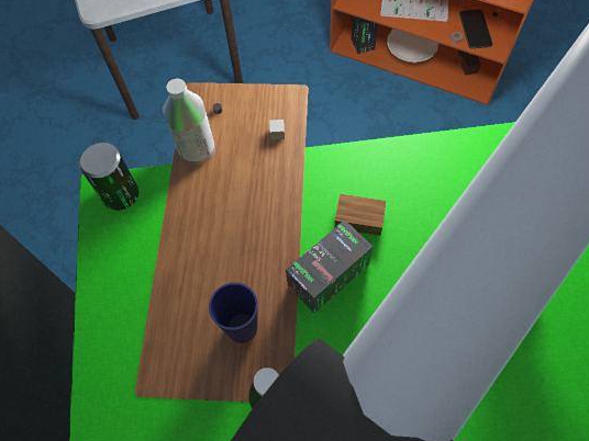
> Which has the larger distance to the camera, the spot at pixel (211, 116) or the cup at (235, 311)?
The spot at pixel (211, 116)
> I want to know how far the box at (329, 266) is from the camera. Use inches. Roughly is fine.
36 in
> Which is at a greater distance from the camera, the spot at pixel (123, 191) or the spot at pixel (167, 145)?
The spot at pixel (167, 145)
